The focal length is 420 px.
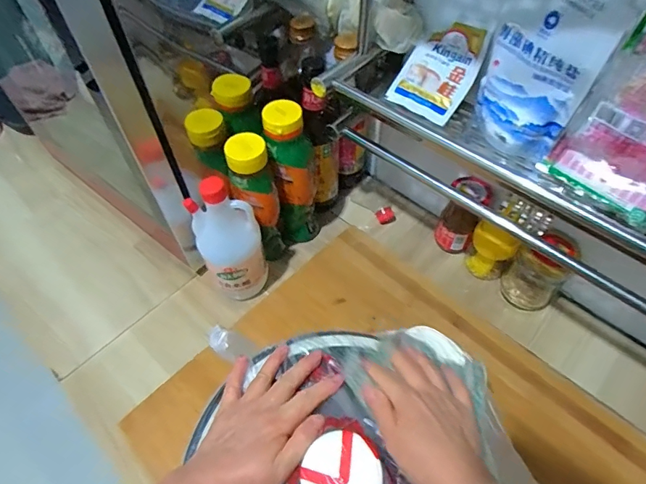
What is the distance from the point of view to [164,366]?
66.7 cm

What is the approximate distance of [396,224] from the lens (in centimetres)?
73.1

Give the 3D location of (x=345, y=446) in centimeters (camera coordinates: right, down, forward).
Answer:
(1.8, 16.4, 33.5)

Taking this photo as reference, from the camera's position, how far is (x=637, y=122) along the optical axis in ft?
1.266

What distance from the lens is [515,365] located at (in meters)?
0.557

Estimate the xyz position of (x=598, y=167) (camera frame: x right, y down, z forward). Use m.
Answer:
(0.271, -0.073, 0.413)

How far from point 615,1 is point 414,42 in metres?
0.231

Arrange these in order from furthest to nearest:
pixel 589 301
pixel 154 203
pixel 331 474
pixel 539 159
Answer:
pixel 589 301, pixel 154 203, pixel 539 159, pixel 331 474

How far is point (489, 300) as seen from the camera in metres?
0.642

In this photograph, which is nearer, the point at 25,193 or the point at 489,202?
the point at 489,202

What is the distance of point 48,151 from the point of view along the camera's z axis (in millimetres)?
807

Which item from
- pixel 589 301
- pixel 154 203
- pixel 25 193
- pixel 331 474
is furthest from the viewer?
pixel 25 193

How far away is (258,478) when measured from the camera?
32.3cm

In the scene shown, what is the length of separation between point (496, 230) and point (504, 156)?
0.503 ft

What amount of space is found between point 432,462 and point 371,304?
1.057 ft

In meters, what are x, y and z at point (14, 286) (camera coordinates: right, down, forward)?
(-0.479, 0.069, 0.653)

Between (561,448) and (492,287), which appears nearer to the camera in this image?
(561,448)

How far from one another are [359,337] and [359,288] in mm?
210

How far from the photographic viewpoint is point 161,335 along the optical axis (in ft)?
2.157

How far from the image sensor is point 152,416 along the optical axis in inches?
21.84

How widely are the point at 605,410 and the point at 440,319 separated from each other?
22.3 cm

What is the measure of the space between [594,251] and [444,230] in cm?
23.0

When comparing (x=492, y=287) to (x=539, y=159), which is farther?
(x=492, y=287)
